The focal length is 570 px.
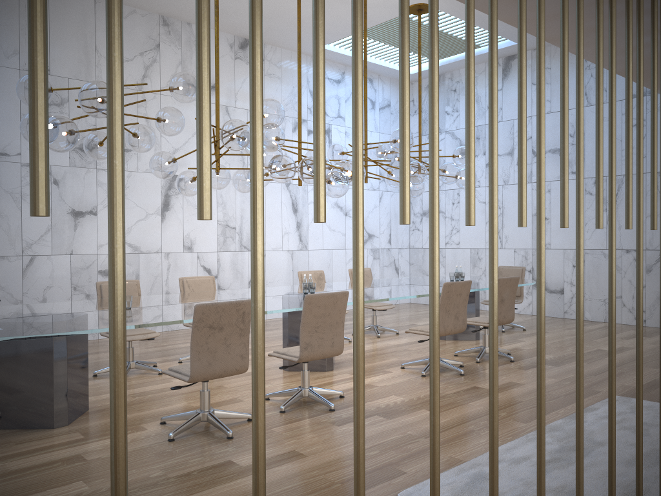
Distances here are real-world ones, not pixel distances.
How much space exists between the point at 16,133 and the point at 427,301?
854 cm

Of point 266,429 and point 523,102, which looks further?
point 266,429

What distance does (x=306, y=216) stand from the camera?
11.0 metres

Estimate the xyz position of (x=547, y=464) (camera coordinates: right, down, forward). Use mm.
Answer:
(1354, 1354, 3579)

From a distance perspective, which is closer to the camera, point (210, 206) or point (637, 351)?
point (210, 206)

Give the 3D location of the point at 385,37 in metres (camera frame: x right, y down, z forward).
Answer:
(0.99, -3.81, 10.37)

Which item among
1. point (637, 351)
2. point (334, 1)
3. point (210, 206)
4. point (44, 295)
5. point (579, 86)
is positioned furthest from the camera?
point (334, 1)

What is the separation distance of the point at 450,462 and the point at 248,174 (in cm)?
380

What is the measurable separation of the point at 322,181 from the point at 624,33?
8.70 ft

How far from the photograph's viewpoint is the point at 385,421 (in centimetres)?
453

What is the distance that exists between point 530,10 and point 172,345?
21.4 feet

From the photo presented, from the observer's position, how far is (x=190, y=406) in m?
4.97

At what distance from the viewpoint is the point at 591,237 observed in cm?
998

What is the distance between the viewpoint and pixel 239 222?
1000 centimetres

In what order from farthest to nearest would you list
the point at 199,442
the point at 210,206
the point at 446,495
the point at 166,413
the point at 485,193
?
the point at 485,193
the point at 166,413
the point at 199,442
the point at 446,495
the point at 210,206

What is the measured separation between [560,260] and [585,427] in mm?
6596

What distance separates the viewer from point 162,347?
304 inches

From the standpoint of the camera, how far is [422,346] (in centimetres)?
771

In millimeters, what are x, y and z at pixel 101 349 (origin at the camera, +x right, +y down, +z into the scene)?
(-3039, 1350, 7602)

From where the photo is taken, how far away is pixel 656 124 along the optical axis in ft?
7.11

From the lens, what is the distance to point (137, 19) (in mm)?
8764

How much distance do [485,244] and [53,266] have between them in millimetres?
7856

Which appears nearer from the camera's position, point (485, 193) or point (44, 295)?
point (44, 295)
